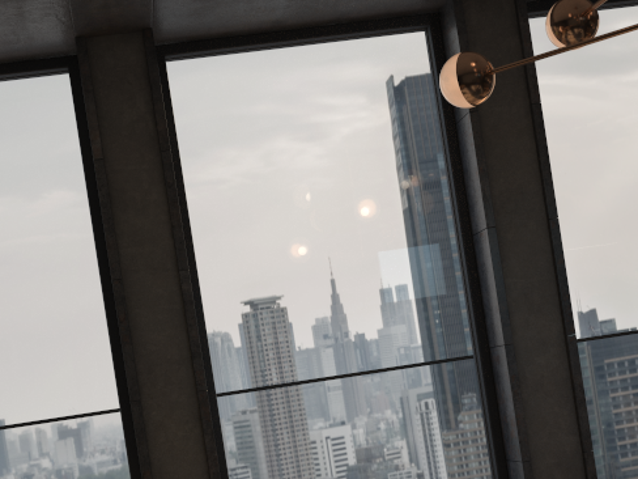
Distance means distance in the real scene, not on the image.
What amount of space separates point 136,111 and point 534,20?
2231 mm

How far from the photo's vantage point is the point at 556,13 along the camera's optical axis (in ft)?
14.4

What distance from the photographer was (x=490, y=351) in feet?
20.1

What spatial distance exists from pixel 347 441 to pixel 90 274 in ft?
5.22

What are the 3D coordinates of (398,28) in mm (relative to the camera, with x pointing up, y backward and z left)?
(1096, -6334, -411)

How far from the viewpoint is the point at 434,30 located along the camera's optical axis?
251 inches

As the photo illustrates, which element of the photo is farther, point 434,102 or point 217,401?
point 434,102

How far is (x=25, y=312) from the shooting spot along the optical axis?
5850mm

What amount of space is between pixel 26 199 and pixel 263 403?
5.26 feet

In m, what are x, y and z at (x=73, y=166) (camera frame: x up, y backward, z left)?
(0.37, -6.00, 1.26)

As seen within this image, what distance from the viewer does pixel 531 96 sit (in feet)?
20.1

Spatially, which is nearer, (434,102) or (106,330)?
(106,330)

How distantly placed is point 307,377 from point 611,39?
2.48 meters

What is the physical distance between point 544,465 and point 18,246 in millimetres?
2914

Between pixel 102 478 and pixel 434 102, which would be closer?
pixel 102 478

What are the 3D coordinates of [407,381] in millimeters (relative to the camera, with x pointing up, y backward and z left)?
(-751, -6100, -467)

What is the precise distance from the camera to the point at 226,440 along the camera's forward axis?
233 inches

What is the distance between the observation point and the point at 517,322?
596cm

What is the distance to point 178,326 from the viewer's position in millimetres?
5692

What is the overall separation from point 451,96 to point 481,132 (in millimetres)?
1963

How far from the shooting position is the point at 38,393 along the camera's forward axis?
5.79m
